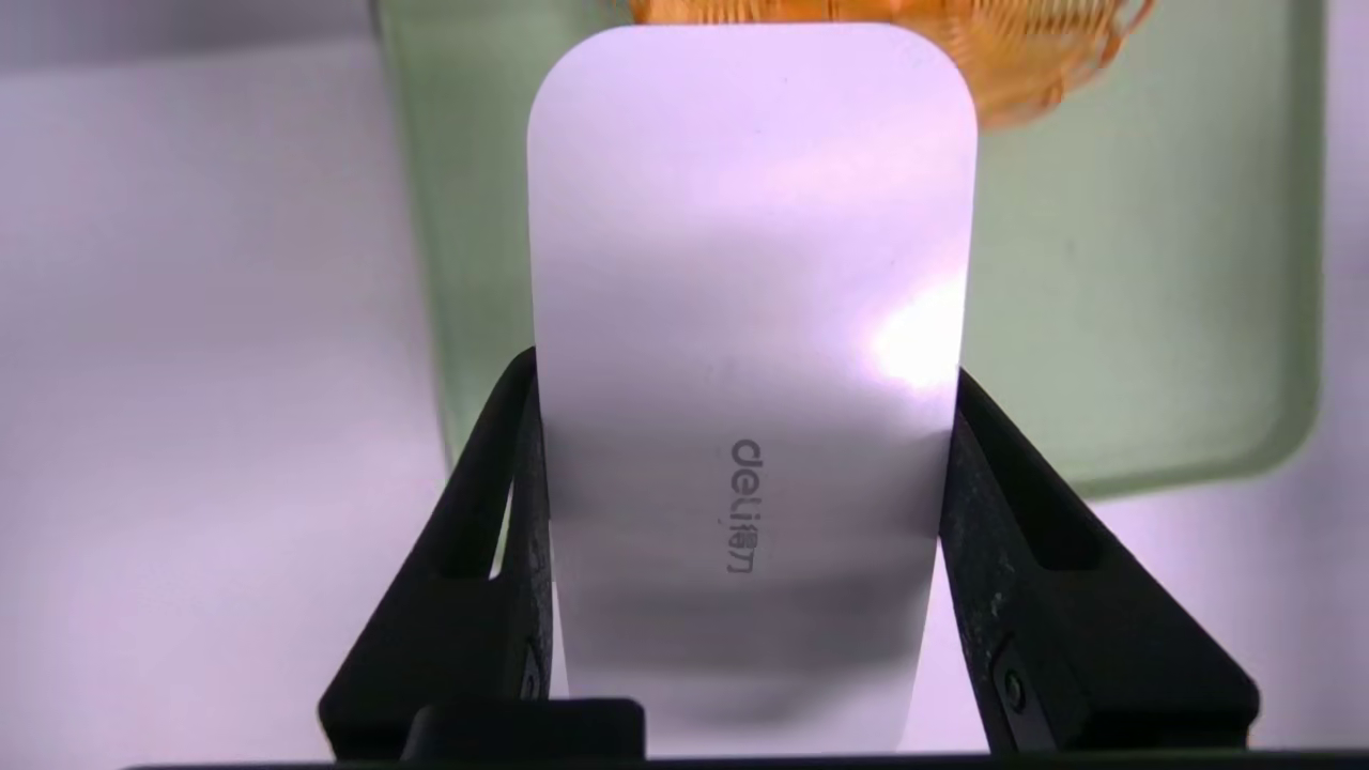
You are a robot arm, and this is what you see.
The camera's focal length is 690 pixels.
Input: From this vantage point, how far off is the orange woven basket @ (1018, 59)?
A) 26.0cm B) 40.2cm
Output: A
